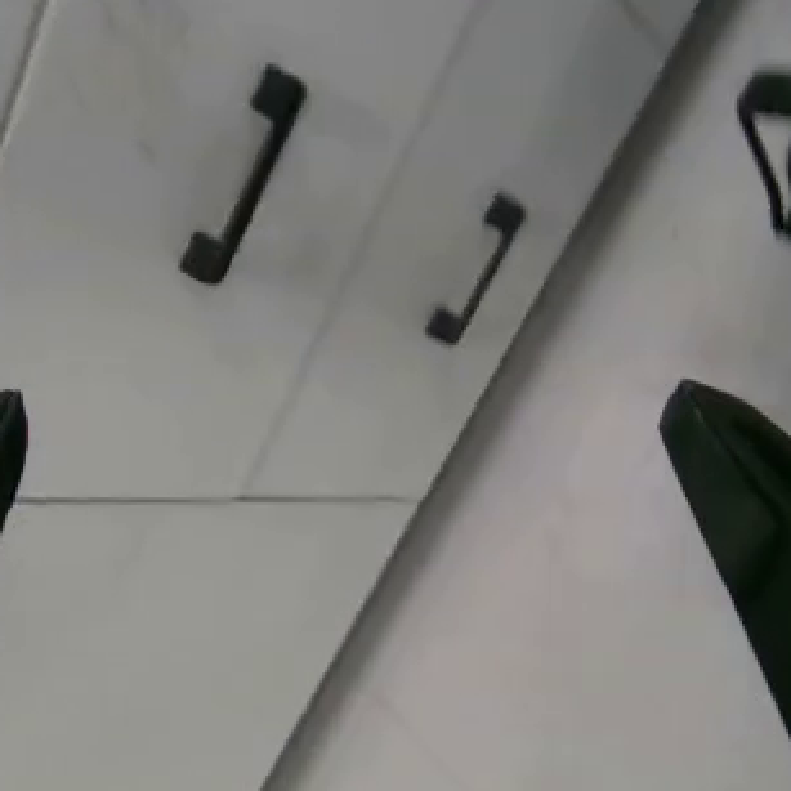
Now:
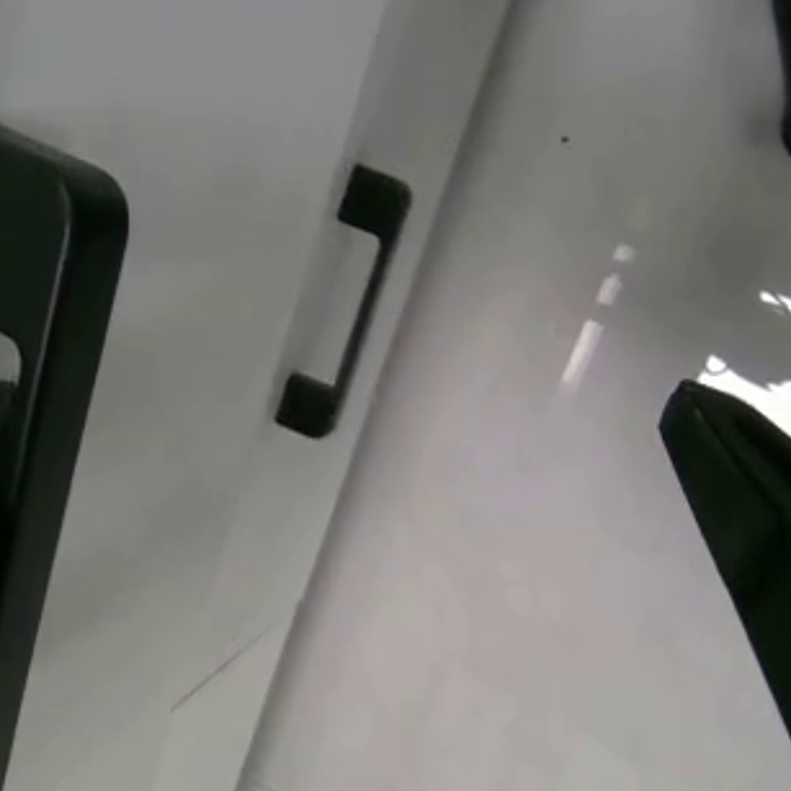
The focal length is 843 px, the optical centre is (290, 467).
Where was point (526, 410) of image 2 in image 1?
[610, 408]
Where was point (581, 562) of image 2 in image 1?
[626, 523]
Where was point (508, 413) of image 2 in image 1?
[598, 408]
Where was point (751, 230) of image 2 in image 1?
[785, 306]
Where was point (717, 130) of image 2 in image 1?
[774, 237]
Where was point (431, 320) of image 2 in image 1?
[560, 337]
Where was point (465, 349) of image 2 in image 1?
[578, 359]
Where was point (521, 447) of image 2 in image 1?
[602, 433]
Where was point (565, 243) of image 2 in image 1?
[660, 298]
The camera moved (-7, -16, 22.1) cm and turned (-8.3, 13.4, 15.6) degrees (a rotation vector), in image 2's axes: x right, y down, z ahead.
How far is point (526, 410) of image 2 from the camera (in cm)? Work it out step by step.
Match in image 1: (610, 408)
Lens distortion: small
Corrected for the turn = (610, 408) rotated by (8.3, -13.4, -15.6) degrees = (364, 235)
Disparity in y = 235 - 410 = -175 px
Pixels from centre = 235 - 467 = -232 px
Depth = (focal length * move down - pixels from centre * move ahead) / disparity = (843 * (-16) - (-232) * 22.1) / (-175) = (-13488 - (-5127.2)) / (-175) = -8360.8 / (-175) = 47.8 cm
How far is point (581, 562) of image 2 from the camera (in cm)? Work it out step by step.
Match in image 1: (626, 523)
Lens distortion: small
Corrected for the turn = (626, 523) rotated by (8.3, -13.4, -15.6) degrees = (403, 340)
Disparity in y = 340 - 562 = -222 px
Pixels from centre = 340 - 467 = -127 px
Depth = (focal length * move down - pixels from centre * move ahead) / disparity = (843 * (-16) - (-127) * 22.1) / (-222) = (-13488 - (-2806.7)) / (-222) = -10681.3 / (-222) = 48.1 cm
